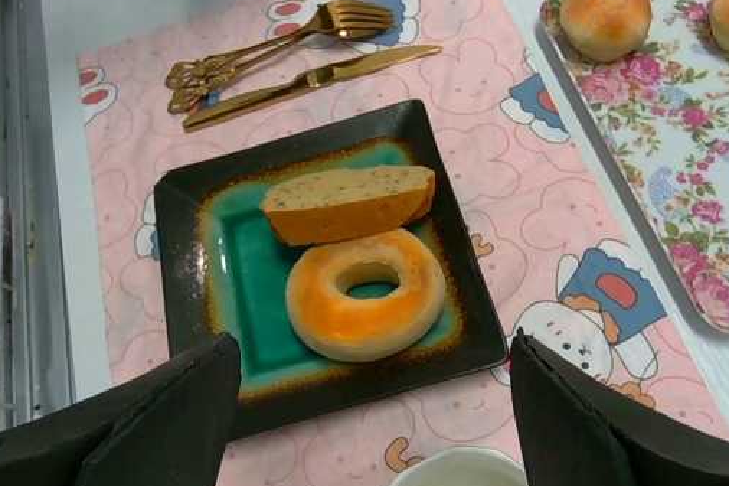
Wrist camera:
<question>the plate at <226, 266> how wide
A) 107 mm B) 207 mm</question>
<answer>B) 207 mm</answer>
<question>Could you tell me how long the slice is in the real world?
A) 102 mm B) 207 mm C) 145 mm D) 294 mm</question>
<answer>A) 102 mm</answer>
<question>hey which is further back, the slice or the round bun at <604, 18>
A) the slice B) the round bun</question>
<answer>B) the round bun</answer>
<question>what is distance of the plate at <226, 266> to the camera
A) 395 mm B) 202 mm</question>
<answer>A) 395 mm</answer>
